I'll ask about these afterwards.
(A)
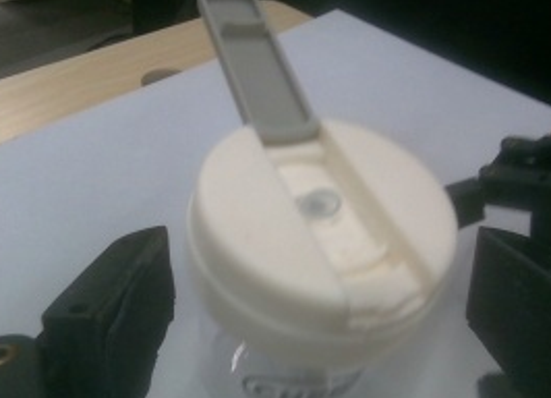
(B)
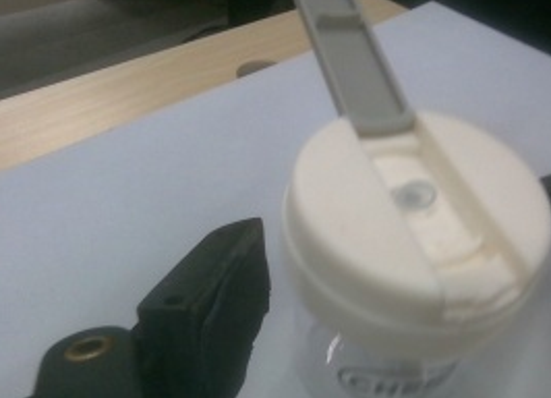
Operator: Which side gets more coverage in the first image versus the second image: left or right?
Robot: right
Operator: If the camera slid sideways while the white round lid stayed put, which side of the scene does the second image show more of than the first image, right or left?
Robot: left
